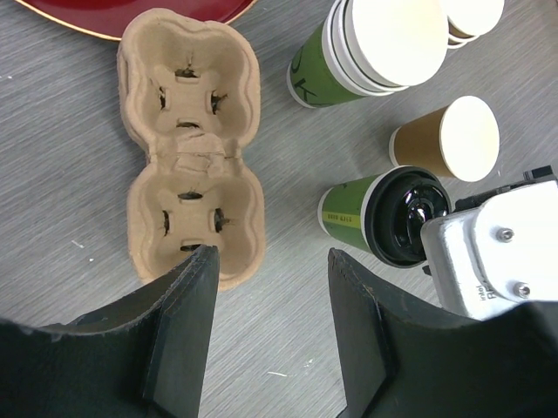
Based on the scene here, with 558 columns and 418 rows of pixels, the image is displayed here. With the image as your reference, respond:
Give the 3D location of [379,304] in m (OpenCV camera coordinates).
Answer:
(0.024, 0.023, 0.084)

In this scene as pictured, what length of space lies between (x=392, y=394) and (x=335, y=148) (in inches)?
13.56

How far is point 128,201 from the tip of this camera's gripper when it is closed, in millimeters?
143

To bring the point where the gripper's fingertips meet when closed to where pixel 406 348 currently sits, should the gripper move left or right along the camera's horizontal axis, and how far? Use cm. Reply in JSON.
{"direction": "right", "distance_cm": 2.6}

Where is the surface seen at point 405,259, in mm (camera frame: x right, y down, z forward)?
(105, 40, 286)

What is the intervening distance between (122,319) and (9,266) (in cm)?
28.0

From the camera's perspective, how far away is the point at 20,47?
0.903 feet

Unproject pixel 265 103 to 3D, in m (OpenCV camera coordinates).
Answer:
(-0.015, -0.113, 0.360)

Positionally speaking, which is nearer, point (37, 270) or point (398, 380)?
point (398, 380)

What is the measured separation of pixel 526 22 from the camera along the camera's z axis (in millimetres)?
520

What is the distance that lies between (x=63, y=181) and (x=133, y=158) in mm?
61

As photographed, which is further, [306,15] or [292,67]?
[306,15]

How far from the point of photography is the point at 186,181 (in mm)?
277

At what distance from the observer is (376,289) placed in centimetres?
9.4

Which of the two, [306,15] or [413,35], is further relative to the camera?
[306,15]

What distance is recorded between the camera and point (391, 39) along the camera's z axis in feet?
0.799

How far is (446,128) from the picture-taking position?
0.337m

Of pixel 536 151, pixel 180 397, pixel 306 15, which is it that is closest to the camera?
pixel 180 397

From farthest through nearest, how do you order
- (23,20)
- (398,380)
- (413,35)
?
(23,20) → (413,35) → (398,380)

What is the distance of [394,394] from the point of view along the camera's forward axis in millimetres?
71

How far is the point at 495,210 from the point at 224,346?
282 mm

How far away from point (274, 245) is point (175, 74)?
0.629ft

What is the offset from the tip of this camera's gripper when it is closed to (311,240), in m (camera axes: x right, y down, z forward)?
(0.039, 0.016, 0.238)

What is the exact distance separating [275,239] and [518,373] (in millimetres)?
333

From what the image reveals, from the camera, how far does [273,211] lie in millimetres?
368

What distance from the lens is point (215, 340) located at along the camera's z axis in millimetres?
348

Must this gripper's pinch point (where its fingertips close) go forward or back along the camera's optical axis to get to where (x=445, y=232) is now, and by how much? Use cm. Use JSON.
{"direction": "forward", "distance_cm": 3.9}
